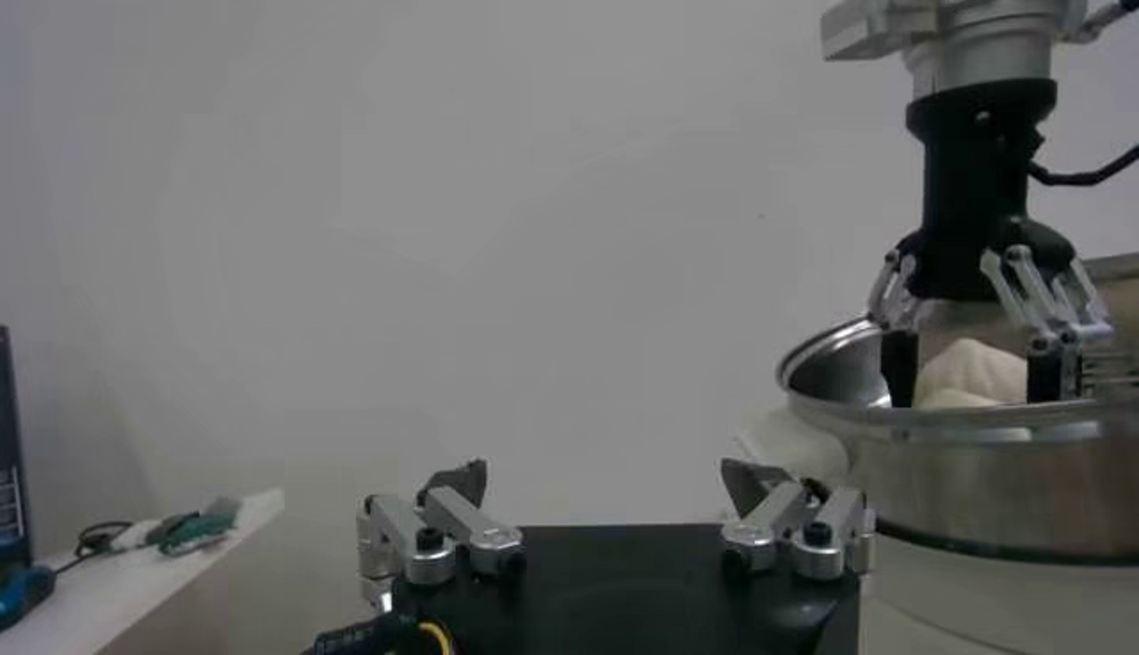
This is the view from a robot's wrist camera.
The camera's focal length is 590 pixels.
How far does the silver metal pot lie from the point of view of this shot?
about 0.244 m
